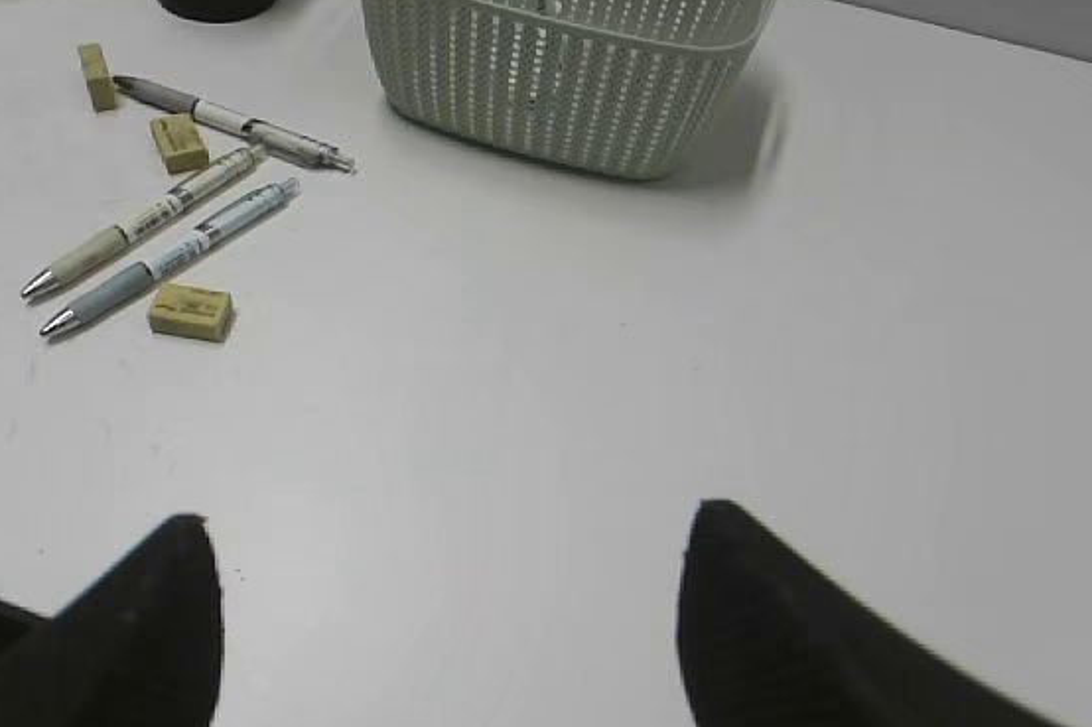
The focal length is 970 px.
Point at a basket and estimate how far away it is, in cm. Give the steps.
Position in the image: (572, 34)
Opposite edges: (375, 63), (746, 63)
Span in pixels = 746 - 375 = 371 px
Physical span ~ 18.8 cm
Distance from the camera = focal length * physical span / span in pixels = 970 * 18.8 / 371 = 49.2 cm
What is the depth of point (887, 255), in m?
0.49
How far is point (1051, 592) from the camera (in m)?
0.38
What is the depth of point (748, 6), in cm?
52.0
